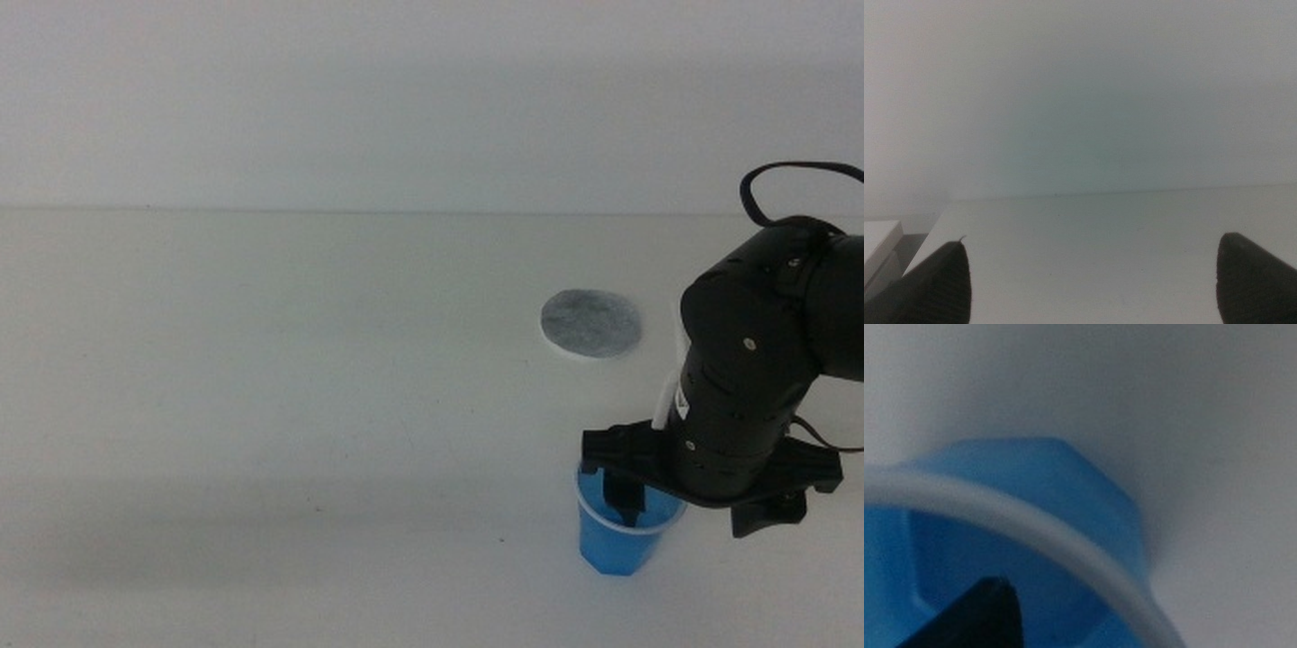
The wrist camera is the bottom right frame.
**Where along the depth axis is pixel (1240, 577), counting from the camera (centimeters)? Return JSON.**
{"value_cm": 15.2}

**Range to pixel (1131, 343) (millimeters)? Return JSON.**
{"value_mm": 143}

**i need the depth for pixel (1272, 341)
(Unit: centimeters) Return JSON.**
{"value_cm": 14.1}

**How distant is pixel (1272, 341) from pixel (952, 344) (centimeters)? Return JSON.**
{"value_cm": 6.0}

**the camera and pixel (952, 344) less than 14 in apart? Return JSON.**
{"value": true}

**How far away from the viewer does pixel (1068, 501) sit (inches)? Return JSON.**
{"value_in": 5.8}

